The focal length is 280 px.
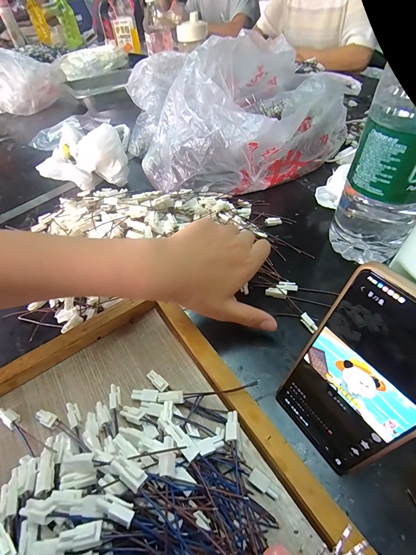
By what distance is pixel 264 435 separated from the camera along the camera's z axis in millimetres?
229

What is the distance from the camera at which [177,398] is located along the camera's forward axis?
256 millimetres

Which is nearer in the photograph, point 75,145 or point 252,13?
point 75,145

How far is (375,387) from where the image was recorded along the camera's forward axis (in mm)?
175

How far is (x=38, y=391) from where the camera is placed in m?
0.288

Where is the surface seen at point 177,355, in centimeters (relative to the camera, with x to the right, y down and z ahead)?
(-3.4, 8.5, 30.1)

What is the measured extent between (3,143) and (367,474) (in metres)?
1.033

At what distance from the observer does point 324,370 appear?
207 millimetres

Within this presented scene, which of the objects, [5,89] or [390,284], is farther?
[5,89]

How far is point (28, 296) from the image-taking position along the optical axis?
24.9cm

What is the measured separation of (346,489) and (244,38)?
697mm

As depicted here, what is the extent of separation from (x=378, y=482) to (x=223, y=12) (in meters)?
2.057

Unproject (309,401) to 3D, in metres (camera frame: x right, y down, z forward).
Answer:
(0.093, 0.114, 0.252)

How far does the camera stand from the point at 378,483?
0.735ft

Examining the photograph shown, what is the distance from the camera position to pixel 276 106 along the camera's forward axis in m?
0.585

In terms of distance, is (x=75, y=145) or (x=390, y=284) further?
(x=75, y=145)

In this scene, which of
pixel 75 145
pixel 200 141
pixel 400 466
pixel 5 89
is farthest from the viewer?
pixel 5 89

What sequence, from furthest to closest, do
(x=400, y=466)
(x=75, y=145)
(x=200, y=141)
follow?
(x=75, y=145), (x=200, y=141), (x=400, y=466)

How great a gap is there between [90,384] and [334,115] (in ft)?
1.941

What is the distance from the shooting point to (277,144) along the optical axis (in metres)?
0.441

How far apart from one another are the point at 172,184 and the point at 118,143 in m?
0.132

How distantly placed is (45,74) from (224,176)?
0.839 metres

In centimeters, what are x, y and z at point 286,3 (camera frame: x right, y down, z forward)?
(31.9, -111.0, 111.8)
